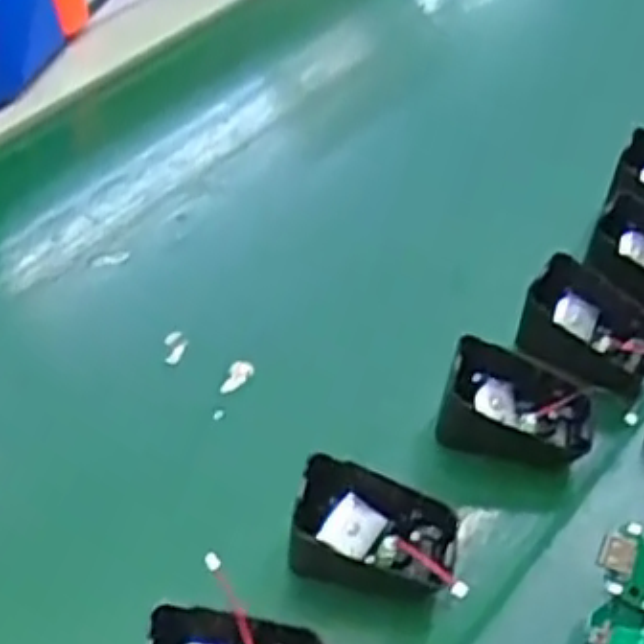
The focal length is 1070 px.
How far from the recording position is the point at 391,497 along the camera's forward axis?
45.1 centimetres

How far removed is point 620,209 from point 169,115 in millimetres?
723

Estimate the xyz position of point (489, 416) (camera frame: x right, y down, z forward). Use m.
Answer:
(0.076, 0.043, 0.494)

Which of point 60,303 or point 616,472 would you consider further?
point 60,303

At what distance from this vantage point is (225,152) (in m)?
0.676

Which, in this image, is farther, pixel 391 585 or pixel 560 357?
pixel 560 357

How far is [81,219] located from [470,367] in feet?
0.789

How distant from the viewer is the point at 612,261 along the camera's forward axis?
0.552m

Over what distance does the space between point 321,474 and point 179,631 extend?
0.093 m

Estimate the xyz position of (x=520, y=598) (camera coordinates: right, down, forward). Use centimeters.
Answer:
(8.1, 11.4, 44.2)

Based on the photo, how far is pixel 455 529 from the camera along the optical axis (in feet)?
1.481

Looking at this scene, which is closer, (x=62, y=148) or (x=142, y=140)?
(x=62, y=148)

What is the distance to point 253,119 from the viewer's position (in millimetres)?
707

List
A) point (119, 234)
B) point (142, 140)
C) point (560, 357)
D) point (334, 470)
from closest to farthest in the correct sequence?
point (334, 470) < point (560, 357) < point (119, 234) < point (142, 140)

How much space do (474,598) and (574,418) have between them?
0.378ft

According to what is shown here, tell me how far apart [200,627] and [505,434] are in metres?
0.163

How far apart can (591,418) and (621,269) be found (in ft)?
0.283

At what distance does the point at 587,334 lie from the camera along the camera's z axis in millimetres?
553

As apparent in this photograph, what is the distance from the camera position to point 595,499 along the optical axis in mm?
479

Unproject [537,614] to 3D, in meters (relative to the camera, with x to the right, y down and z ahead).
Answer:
(0.087, 0.119, 0.438)

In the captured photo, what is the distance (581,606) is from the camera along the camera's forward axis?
0.441 metres

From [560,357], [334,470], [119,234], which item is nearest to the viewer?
[334,470]

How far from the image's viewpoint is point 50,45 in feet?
2.293
